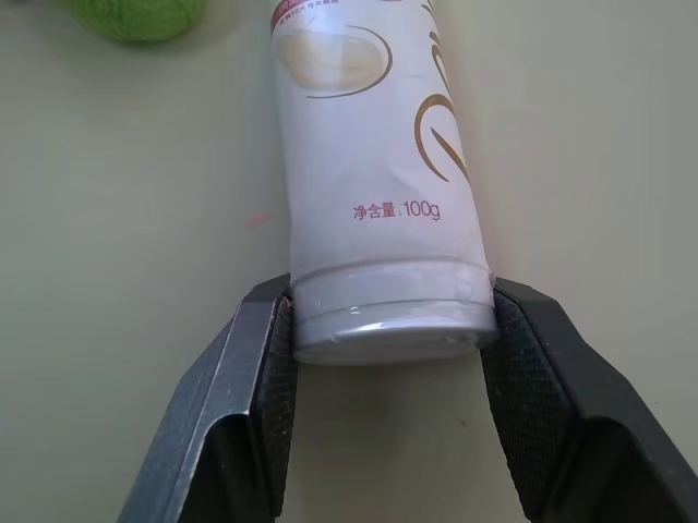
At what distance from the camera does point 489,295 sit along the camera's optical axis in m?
0.084

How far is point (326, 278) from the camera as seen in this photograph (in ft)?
0.265

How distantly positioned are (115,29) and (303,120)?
70 mm

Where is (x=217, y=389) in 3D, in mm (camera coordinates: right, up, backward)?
(-19, -19, -63)

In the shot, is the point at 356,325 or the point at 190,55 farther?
the point at 190,55

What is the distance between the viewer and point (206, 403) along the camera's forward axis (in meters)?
0.061

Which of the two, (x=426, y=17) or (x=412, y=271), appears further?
(x=426, y=17)

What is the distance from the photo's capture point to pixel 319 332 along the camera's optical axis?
78 millimetres

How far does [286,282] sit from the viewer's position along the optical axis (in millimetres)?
91

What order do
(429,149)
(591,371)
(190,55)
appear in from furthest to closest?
(190,55), (429,149), (591,371)

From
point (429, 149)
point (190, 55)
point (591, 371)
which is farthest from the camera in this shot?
point (190, 55)

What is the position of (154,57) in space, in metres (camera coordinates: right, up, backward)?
(-0.057, 0.061, -0.127)

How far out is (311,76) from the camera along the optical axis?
0.097m

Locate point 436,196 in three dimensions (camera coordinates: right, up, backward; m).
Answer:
(0.018, 0.013, -0.084)

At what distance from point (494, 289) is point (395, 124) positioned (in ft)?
0.128

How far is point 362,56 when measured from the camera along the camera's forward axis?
95mm

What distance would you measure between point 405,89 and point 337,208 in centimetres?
3.1

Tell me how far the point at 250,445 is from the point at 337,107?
0.067m

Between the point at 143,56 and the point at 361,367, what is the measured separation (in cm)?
11.1

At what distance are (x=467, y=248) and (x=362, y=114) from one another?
0.035 meters

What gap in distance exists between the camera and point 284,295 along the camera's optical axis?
3.32 inches

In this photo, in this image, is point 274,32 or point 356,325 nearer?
point 356,325

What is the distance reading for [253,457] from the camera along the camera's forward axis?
0.063 m
